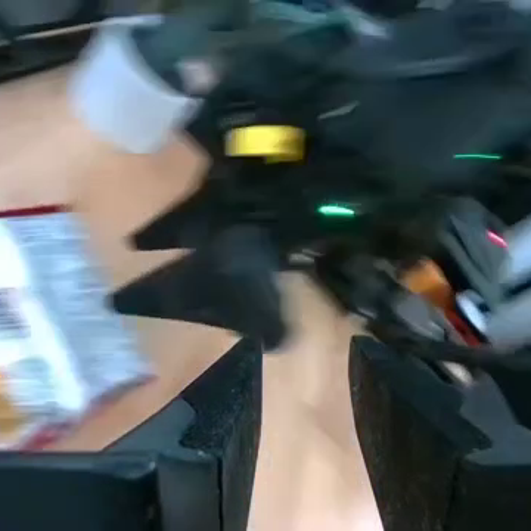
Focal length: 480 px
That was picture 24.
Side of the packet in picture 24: left.
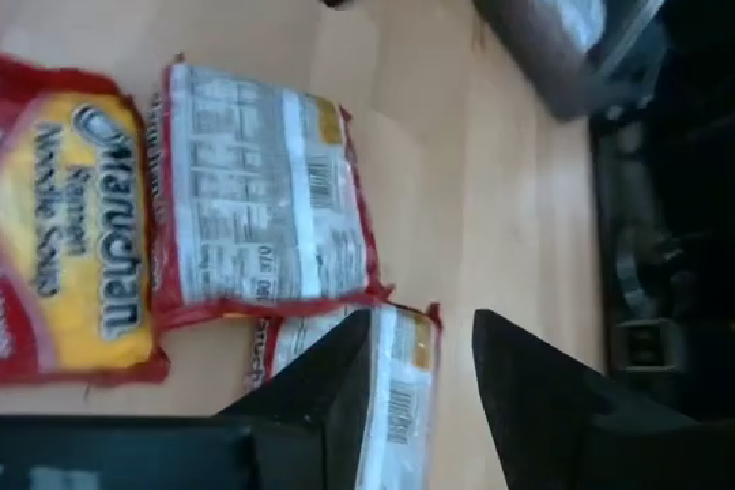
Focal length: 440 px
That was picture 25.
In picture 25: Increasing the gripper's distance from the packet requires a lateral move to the right.
